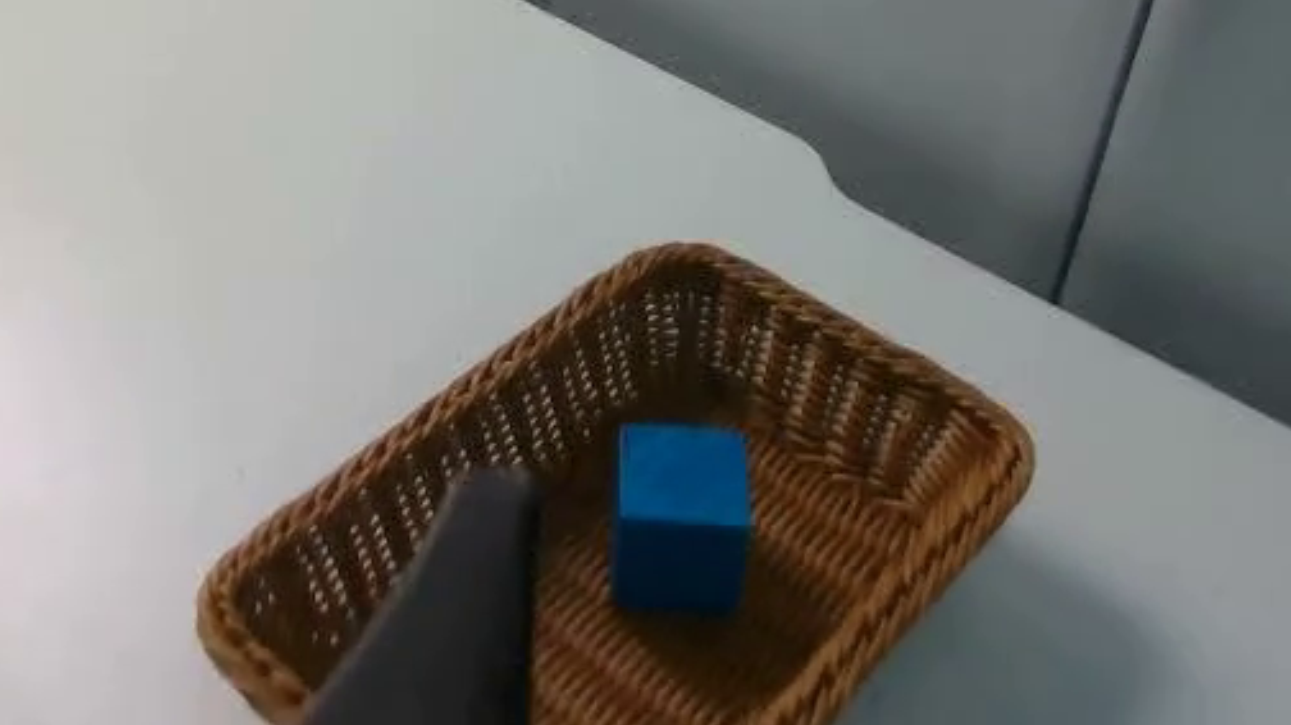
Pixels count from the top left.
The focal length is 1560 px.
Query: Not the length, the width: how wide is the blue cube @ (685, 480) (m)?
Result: Width-wise, the blue cube @ (685, 480) comes in at 0.052m.
